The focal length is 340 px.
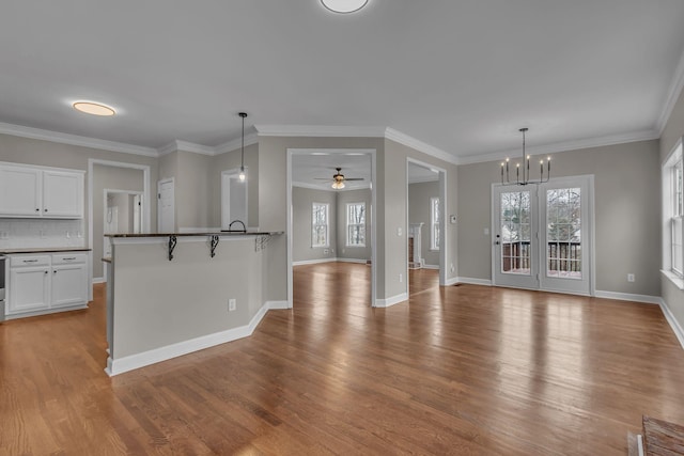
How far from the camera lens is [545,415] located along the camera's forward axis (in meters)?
2.16

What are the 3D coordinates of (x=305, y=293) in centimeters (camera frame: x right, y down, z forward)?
(-68, 120, 617)

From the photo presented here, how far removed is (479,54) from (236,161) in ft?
13.5

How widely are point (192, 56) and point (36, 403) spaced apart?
115 inches

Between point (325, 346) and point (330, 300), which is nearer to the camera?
point (325, 346)

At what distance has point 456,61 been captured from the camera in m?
3.06

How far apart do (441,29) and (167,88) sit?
2871 millimetres

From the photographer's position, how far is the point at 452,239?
7.12 m

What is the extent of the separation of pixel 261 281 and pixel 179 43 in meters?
2.90

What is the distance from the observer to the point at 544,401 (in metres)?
2.35

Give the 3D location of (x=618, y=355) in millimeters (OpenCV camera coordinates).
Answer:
(2625, 1209, 3188)

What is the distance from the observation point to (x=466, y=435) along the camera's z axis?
1.97m

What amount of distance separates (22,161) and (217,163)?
273cm

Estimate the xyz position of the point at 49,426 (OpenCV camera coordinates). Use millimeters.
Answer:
(-1806, 1228, 2072)

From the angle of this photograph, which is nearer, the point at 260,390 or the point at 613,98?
the point at 260,390

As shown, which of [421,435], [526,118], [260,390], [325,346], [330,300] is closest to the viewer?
[421,435]

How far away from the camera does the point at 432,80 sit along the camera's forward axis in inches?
136

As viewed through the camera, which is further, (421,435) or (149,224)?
(149,224)

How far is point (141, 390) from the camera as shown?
251 cm

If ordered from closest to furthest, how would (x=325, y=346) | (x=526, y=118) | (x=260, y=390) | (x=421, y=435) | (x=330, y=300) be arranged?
(x=421, y=435) → (x=260, y=390) → (x=325, y=346) → (x=526, y=118) → (x=330, y=300)

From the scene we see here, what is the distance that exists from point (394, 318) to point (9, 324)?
16.4 feet

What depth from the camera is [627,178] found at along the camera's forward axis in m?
5.44

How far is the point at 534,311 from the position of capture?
190 inches
